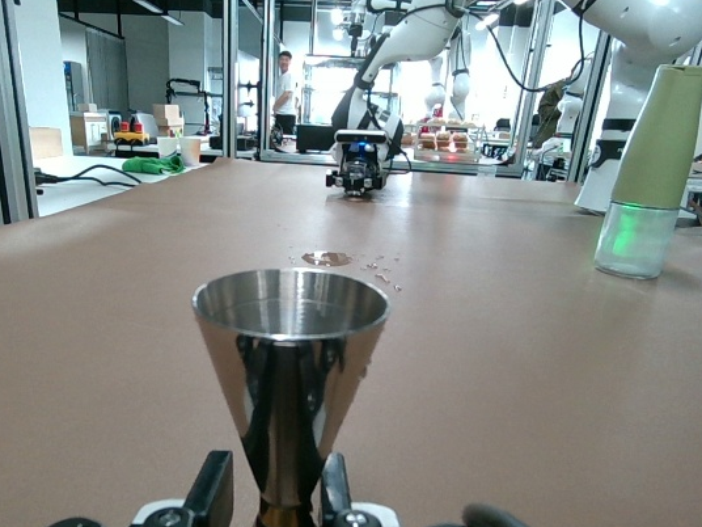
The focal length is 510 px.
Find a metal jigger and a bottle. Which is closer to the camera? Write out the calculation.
Metal jigger: pixel (303, 365), depth ≈ 10.5 cm
Bottle: pixel (639, 220), depth ≈ 58.3 cm
Comparison: 10.5 < 58.3
Answer: metal jigger
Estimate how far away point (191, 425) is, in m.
0.274
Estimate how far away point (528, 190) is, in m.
1.381
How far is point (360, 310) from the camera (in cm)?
13.2
